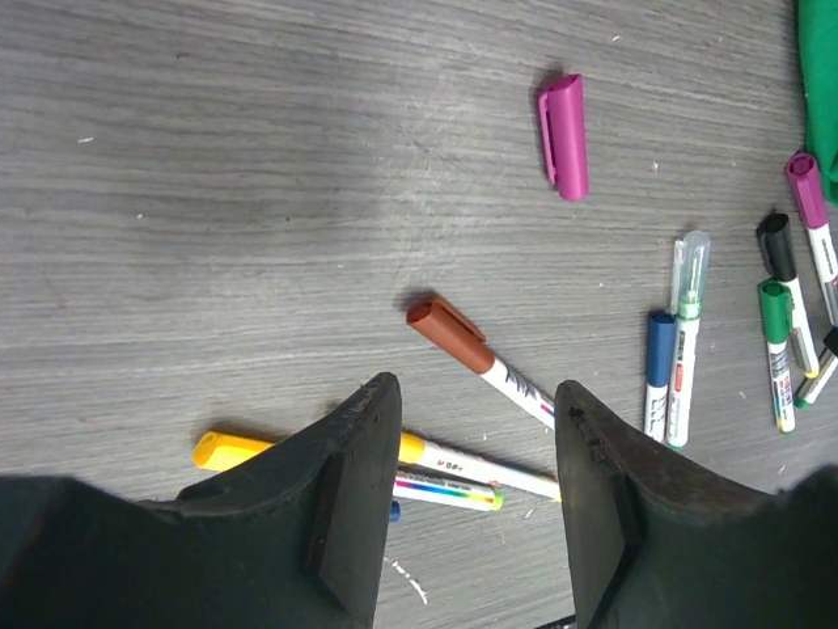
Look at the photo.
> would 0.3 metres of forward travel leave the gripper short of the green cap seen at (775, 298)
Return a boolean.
false
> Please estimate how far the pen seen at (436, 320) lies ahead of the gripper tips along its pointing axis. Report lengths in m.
0.046 metres
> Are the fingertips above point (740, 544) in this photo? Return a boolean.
true
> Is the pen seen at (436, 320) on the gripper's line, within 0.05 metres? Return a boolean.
true
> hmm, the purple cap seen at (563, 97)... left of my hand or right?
right
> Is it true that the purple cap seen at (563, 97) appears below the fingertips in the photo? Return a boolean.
false
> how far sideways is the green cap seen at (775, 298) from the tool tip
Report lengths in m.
right: 0.151 metres
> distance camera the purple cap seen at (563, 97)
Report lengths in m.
0.179 metres
